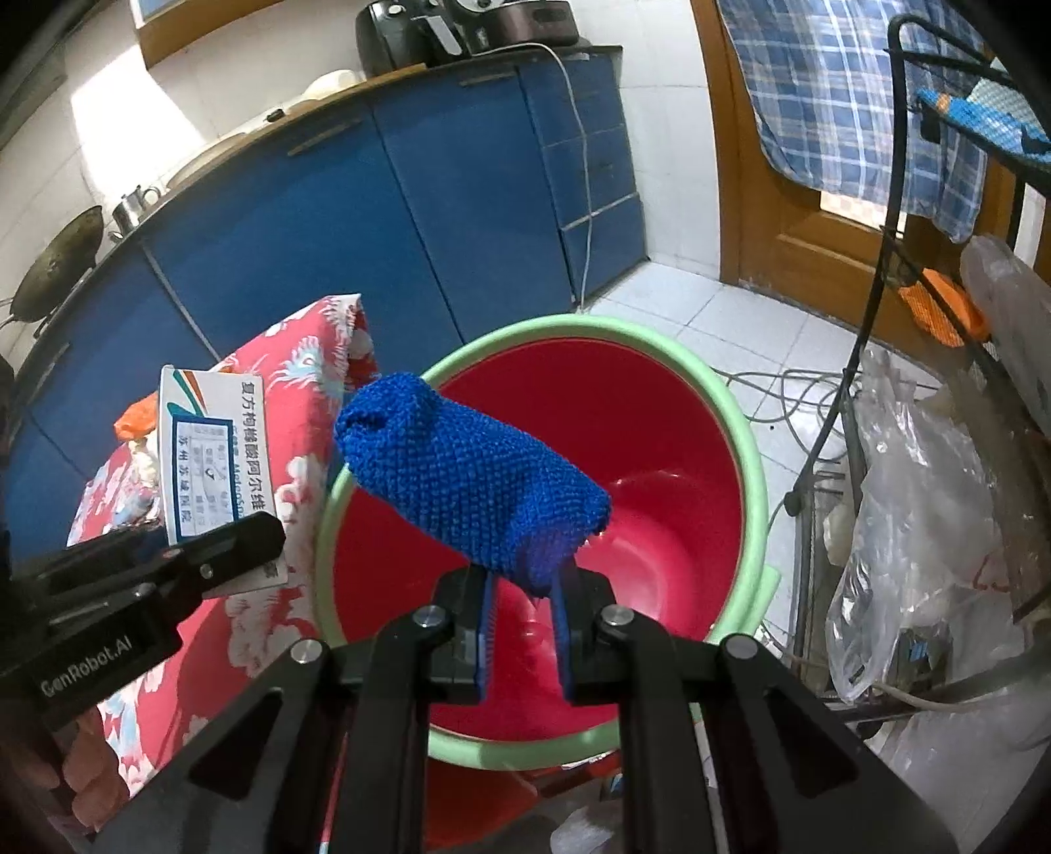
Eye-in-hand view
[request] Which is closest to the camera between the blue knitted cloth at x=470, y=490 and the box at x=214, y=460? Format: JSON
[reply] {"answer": "blue knitted cloth"}
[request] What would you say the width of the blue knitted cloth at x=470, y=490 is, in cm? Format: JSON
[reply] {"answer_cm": 3.2}
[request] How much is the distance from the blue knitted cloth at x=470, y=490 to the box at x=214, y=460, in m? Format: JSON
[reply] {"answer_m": 0.114}
